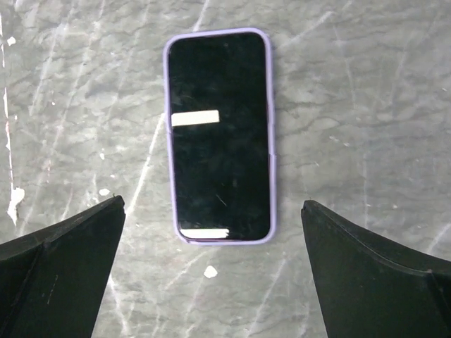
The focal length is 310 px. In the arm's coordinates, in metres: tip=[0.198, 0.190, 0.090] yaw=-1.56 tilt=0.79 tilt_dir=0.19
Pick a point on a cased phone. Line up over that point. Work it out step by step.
Cased phone: at (218, 89)
Where the gripper would land: (233, 184)
Offset right in the picture ≈ -0.010 m
Offset up in the picture ≈ 0.066 m
Picture right, in the arm's axes = (cos(yaw), sin(yaw)) = (cos(-1.56), sin(-1.56)) = (0.011, -1.000)
Picture up, in the arm's axes = (-sin(yaw), cos(yaw)) = (1.000, 0.011)
Move = offset right × picture right + offset up × picture up = -0.010 × (0.011, -1.000) + 0.066 × (1.000, 0.011) = (0.066, 0.011) m
Goal = tip + move = (0.198, 0.190) + (0.066, 0.011) = (0.264, 0.201) m
Distance to move = √(0.066² + 0.011²) = 0.067 m
Lined up already (within 0.02 m)? 0.067 ≥ 0.02, so no
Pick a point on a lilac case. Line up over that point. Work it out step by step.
Lilac case: at (216, 242)
Where the gripper would land: (233, 184)
Offset right in the picture ≈ -0.011 m
Offset up in the picture ≈ -0.044 m
Picture right, in the arm's axes = (cos(yaw), sin(yaw)) = (cos(-1.56), sin(-1.56)) = (0.011, -1.000)
Picture up, in the arm's axes = (-sin(yaw), cos(yaw)) = (1.000, 0.011)
Move = offset right × picture right + offset up × picture up = -0.011 × (0.011, -1.000) + (-0.044) × (1.000, 0.011) = (-0.044, 0.011) m
Goal = tip + move = (0.198, 0.190) + (-0.044, 0.011) = (0.154, 0.201) m
Distance to move = √((-0.044)² + 0.011²) = 0.045 m
Lined up already (within 0.02 m)? 0.045 ≥ 0.02, so no
